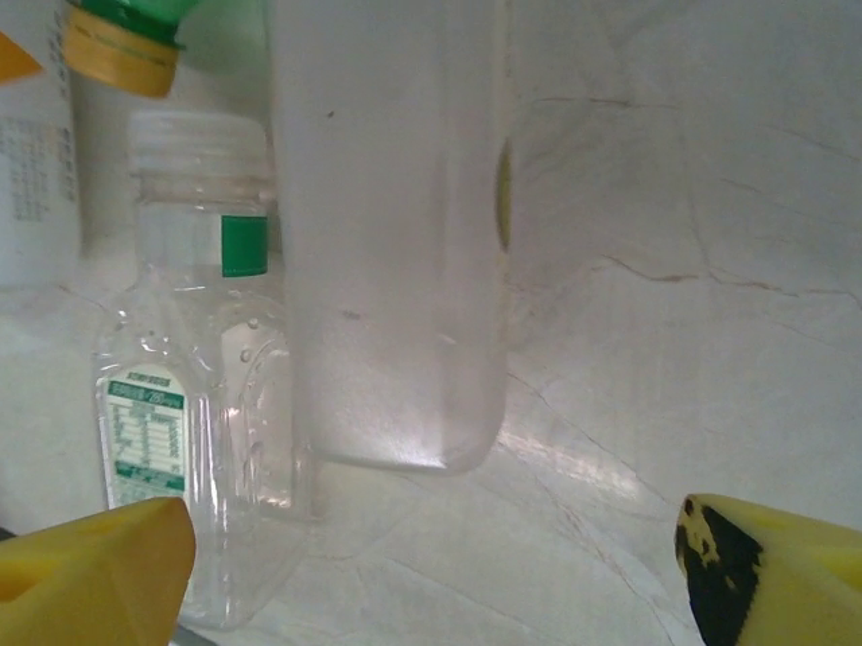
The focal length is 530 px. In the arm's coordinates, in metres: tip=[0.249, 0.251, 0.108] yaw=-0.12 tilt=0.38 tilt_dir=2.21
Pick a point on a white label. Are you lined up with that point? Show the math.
White label: at (148, 413)
Where the gripper would land: (485, 414)
Gap right in the picture ≈ -0.096 m
Gap up in the picture ≈ 0.000 m
Picture right, in the arm's axes = (cos(yaw), sin(yaw)) = (cos(-0.12), sin(-0.12)) = (0.993, -0.120)
Picture up, in the arm's axes = (-sin(yaw), cos(yaw)) = (0.120, 0.993)
Move = gap right * picture right + gap up * picture up = -0.096 * (0.993, -0.120) + 0.000 * (0.120, 0.993) = (-0.095, 0.012) m
New position = tip + move = (0.249, 0.251) + (-0.095, 0.012) = (0.154, 0.263) m
Length of the move = sqrt((-0.095)^2 + 0.012^2) = 0.096 m
Lined up (within 0.02 m)? 0.096 >= 0.02, so no
